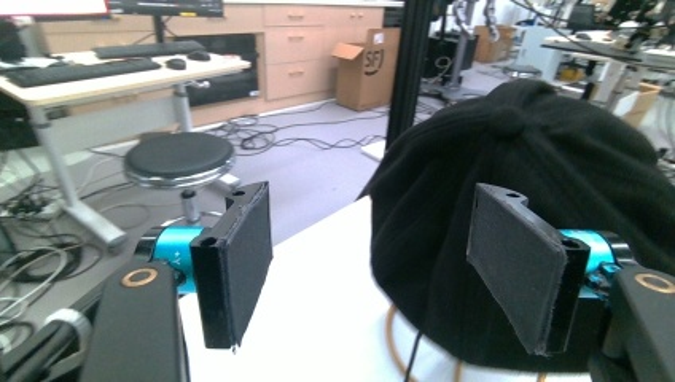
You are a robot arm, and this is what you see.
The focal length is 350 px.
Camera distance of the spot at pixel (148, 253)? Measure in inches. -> about 3 in
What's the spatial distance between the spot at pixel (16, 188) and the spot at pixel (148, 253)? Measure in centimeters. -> about 215 cm
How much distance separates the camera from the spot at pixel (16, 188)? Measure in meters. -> about 1.64 m
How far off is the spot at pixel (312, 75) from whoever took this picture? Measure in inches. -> about 117 in
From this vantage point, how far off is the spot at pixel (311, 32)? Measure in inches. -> about 110 in
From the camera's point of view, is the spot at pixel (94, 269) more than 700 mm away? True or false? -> true
